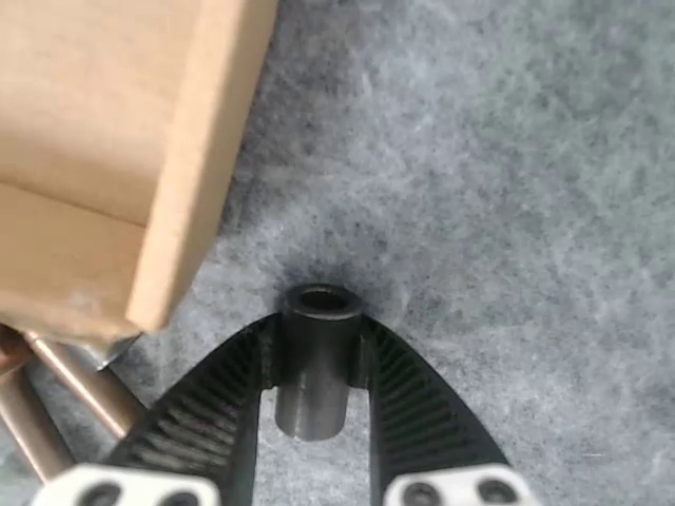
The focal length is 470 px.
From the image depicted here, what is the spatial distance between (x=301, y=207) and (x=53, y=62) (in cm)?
6.0

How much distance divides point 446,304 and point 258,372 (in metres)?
0.049

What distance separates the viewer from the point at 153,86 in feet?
0.335

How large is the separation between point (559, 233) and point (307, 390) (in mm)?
70

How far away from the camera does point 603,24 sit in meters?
0.100

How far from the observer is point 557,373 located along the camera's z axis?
0.127 meters

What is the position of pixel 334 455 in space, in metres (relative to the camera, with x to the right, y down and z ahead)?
(-0.004, 0.058, 0.135)

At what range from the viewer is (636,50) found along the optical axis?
10.2 cm

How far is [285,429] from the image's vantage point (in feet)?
0.376

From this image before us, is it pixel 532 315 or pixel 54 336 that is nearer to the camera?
pixel 54 336

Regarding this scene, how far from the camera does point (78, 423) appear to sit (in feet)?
0.427

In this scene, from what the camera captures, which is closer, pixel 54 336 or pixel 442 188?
pixel 54 336

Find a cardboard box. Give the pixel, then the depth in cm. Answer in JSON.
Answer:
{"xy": [128, 127], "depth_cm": 10.4}

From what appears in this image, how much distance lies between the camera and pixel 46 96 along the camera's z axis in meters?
0.102

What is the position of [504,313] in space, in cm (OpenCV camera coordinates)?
(4.0, 1.5, 12.1)

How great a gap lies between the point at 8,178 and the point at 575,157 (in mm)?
128

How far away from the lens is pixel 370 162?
108mm
